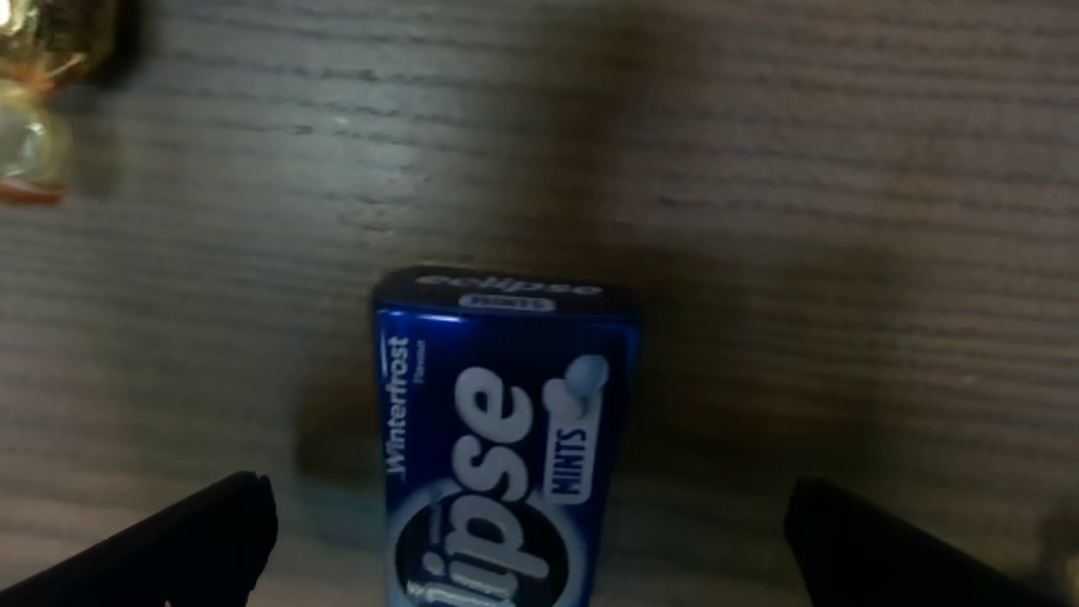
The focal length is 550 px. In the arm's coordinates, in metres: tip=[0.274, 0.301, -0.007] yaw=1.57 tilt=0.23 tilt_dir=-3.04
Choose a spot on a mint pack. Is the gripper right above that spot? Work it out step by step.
Mint pack: pixel (504, 456)
Going straight down, the gripper lands at: (538, 478)
Error right in the picture ≈ -0.005 m
Error up in the picture ≈ 0.014 m
Picture right, in the arm's axes = (cos(yaw), sin(yaw)) = (cos(1.57), sin(1.57)) = (0.001, 1.000)
Picture up, in the arm's axes = (-sin(yaw), cos(yaw)) = (-1.000, 0.001)
Move = error right × picture right + error up × picture up = -0.005 × (0.001, 1.000) + 0.014 × (-1.000, 0.001) = (-0.014, -0.005) m
Target = tip + move = (0.274, 0.301) + (-0.014, -0.005) = (0.260, 0.296) m
Length of the move = √((-0.014)² + (-0.005)²) = 0.015 m
Lined up (within 0.02 m)? 0.015 < 0.02, so yes
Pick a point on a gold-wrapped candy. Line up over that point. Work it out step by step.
Gold-wrapped candy: pixel (39, 102)
Going straight down, the gripper lands at: (538, 478)
Error right in the picture ≈ -0.079 m
Error up in the picture ≈ 0.062 m
Picture right, in the arm's axes = (cos(yaw), sin(yaw)) = (cos(1.57), sin(1.57)) = (0.001, 1.000)
Picture up, in the arm's axes = (-sin(yaw), cos(yaw)) = (-1.000, 0.001)
Move = error right × picture right + error up × picture up = -0.079 × (0.001, 1.000) + 0.062 × (-1.000, 0.001) = (-0.062, -0.079) m
Target = tip + move = (0.274, 0.301) + (-0.062, -0.079) = (0.212, 0.222) m
Length of the move = √((-0.062)² + (-0.079)²) = 0.100 m
Lined up already (within 0.02 m)? 0.100 ≥ 0.02, so no
